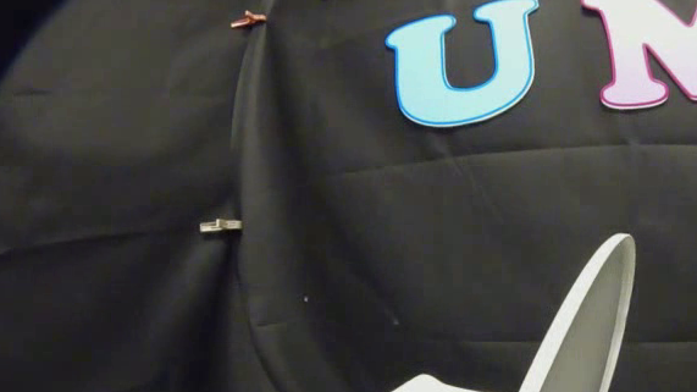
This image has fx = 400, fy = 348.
How much distance lies between the spot at (381, 369) and the spot at (425, 64), point to point, in inches? Round it. Leave out the unit.
32
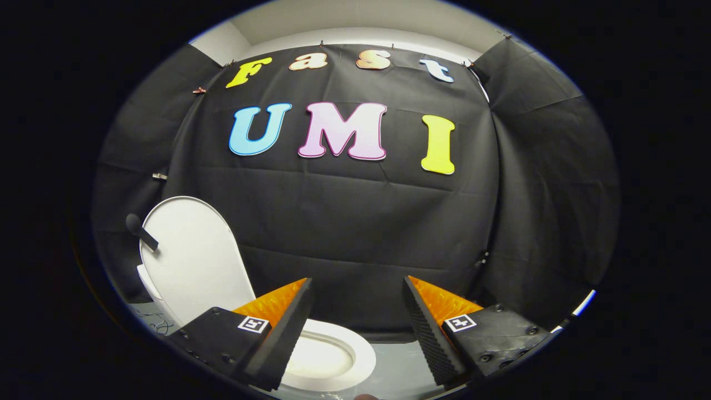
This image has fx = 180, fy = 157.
How much distance lies between the spot at (255, 102) and the black cloth wall at (361, 221), point to point, in inches? Round it. Leave out the unit.
36
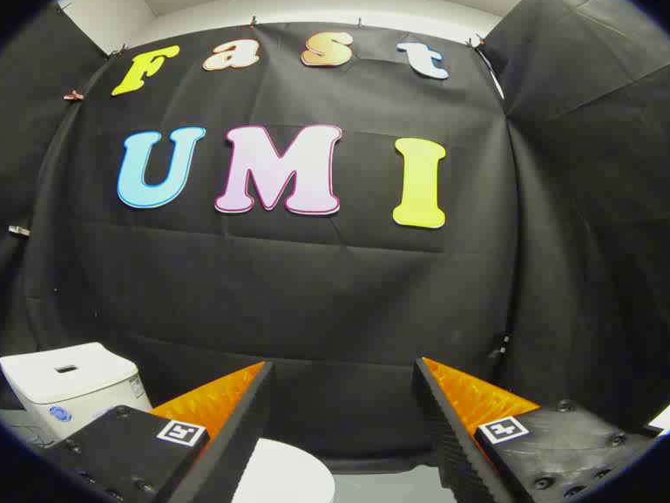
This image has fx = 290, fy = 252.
How much distance lies between the spot at (375, 410) and the spot at (439, 305), point to point, in inches? Round it. Leave out the unit.
15
